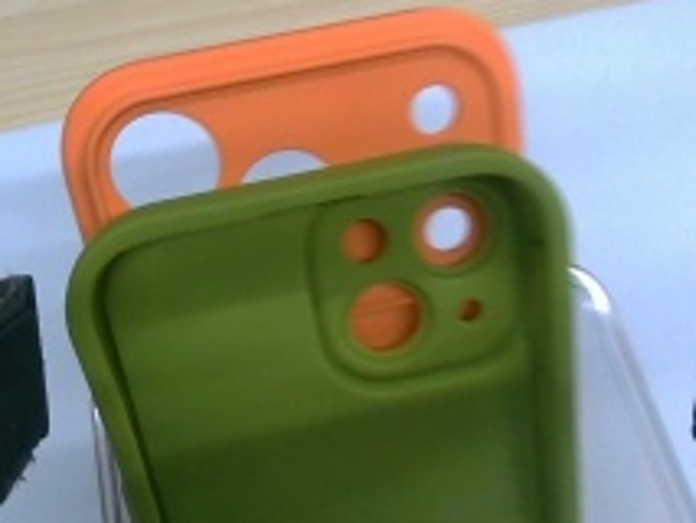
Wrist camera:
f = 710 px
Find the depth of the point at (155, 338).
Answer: 11.1 cm
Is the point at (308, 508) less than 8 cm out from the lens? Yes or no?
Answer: no
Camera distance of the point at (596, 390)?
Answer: 21.0 cm
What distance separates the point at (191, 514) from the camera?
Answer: 12.1 cm
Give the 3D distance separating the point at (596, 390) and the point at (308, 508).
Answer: 11.6 cm
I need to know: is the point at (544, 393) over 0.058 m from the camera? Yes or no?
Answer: yes
